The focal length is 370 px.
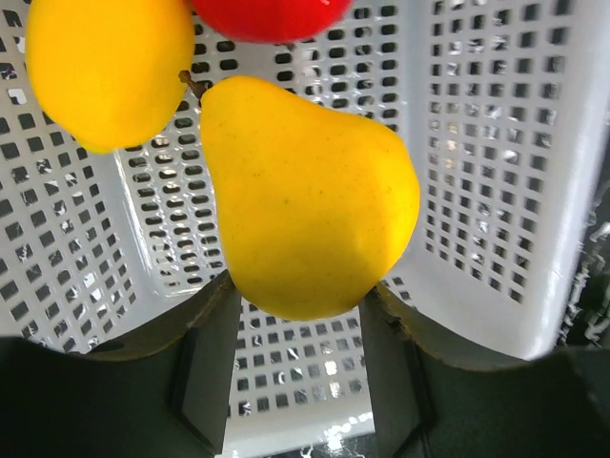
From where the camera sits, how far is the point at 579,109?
149mm

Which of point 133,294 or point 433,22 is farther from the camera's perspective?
point 133,294

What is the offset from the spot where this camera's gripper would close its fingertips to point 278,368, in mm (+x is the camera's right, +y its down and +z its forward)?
(-14, 60, 67)

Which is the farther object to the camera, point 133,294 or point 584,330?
point 584,330

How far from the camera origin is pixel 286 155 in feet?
0.357

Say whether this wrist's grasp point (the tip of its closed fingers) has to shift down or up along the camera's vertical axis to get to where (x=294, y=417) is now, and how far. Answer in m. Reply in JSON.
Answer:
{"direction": "down", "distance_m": 0.077}

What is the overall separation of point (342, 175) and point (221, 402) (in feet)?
0.242

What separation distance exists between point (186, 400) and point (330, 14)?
15.7 cm

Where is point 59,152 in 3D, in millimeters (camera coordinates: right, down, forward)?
(-124, -40, 185)

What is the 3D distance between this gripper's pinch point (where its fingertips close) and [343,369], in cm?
9.0

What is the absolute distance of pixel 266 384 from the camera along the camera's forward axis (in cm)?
20.9

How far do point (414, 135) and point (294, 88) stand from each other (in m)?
0.082

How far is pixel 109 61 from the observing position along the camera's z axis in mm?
146

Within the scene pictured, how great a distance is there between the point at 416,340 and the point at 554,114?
134mm

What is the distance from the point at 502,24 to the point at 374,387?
168 millimetres

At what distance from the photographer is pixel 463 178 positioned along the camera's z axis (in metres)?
0.214

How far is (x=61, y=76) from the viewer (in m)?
0.147

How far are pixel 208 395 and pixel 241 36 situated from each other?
0.481 ft

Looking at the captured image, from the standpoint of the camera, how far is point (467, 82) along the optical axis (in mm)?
194

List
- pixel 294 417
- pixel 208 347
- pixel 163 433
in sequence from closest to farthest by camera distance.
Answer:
1. pixel 163 433
2. pixel 208 347
3. pixel 294 417

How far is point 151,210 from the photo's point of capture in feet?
0.774

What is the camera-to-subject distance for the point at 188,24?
168 millimetres

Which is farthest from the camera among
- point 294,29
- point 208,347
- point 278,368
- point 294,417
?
point 278,368

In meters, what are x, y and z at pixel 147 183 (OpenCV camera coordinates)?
(-0.098, -0.030, 0.228)

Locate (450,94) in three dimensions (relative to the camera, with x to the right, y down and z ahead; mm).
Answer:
(81, -77, 208)

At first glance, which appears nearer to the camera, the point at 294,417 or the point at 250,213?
the point at 250,213

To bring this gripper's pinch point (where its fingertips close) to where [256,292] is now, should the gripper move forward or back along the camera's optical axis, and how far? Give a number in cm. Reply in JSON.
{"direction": "back", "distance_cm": 2.8}
